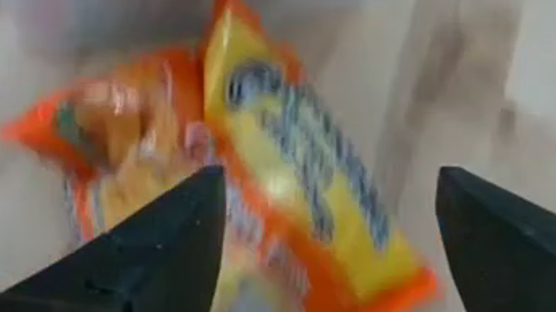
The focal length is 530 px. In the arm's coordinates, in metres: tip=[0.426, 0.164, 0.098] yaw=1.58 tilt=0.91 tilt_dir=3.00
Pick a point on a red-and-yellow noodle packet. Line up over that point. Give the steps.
Red-and-yellow noodle packet: pixel (319, 238)
Going straight down, the gripper lands at: (280, 262)
Gap right in the image ≈ 0.012 m
Gap up in the image ≈ 0.009 m
Image right, in the arm's axes = (cos(yaw), sin(yaw)) = (cos(1.58), sin(1.58)) = (-0.009, 1.000)
Image up, in the arm's axes = (-sin(yaw), cos(yaw)) = (-1.000, -0.009)
Move = gap right × image right + gap up × image up = 0.012 × (-0.009, 1.000) + 0.009 × (-1.000, -0.009) = (-0.009, 0.012) m
Goal = tip + move = (0.426, 0.164) + (-0.009, 0.012) = (0.417, 0.176) m
Distance to move = √((-0.009)² + 0.012²) = 0.015 m
Lined up to begin with (within 0.02 m)? 0.015 < 0.02, so yes
